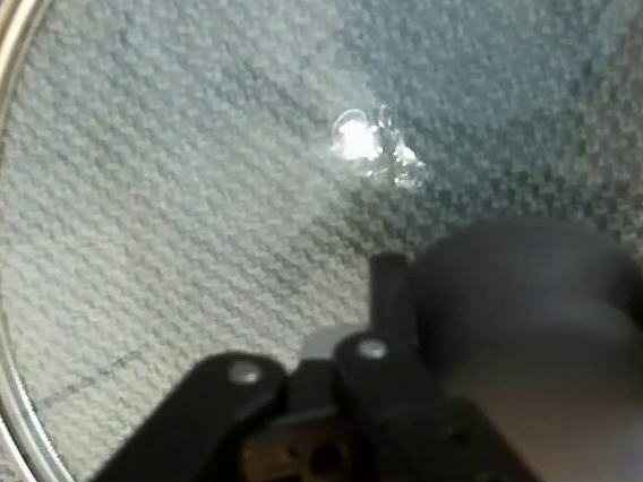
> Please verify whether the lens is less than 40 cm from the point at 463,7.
yes
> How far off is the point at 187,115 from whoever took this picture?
19.3 cm
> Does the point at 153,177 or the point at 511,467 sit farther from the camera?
the point at 153,177
